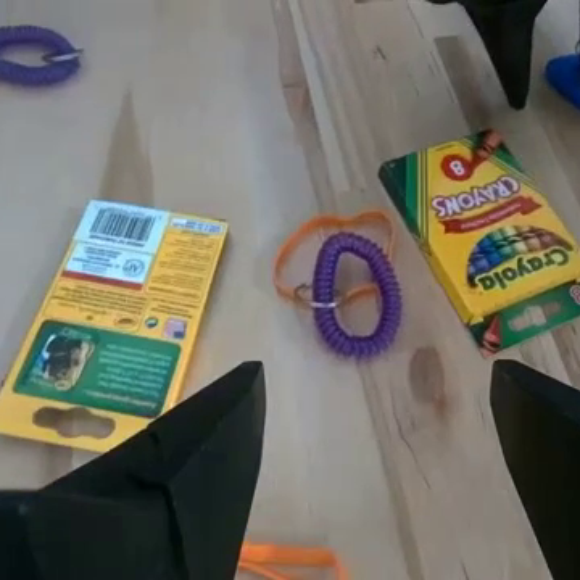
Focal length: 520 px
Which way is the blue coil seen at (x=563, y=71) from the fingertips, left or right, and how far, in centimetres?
Right by 12.6 centimetres
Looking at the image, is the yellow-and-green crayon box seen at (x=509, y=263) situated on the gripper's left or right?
Right
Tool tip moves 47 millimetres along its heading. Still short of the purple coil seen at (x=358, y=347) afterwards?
Yes
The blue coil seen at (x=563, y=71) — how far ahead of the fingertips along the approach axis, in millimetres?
250 millimetres
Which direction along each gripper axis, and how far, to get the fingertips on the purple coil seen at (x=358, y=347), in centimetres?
Left by 0.3 centimetres, down by 5.2 centimetres and forward by 11.3 centimetres
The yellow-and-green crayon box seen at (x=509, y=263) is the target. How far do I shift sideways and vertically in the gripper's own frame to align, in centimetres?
Right by 7.1 centimetres and down by 2.3 centimetres
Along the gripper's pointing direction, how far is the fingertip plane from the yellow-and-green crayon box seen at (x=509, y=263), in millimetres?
146 millimetres
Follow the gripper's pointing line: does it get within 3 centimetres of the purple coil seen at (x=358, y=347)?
No
